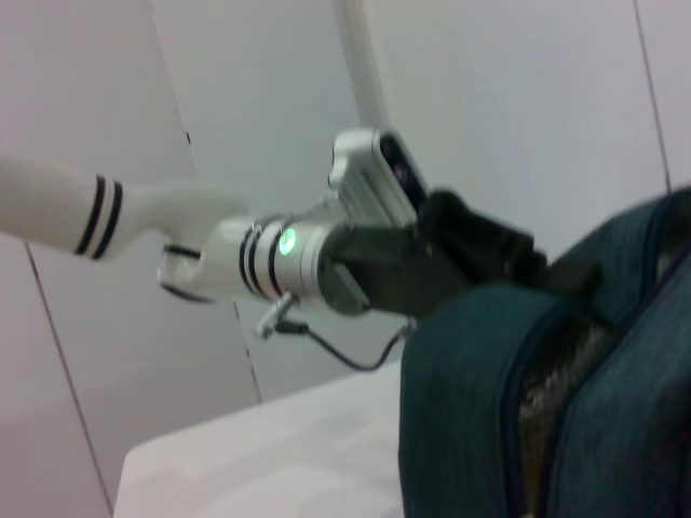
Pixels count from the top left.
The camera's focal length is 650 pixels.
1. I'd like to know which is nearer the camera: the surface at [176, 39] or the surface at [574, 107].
Of the surface at [176, 39] and the surface at [574, 107], the lower depth value goes to the surface at [574, 107].
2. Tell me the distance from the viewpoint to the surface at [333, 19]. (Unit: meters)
Looking through the camera, the surface at [333, 19] is about 1.39 m away.
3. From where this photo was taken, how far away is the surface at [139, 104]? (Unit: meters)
In this image, the depth of the surface at [139, 104] is roughly 1.39 m.
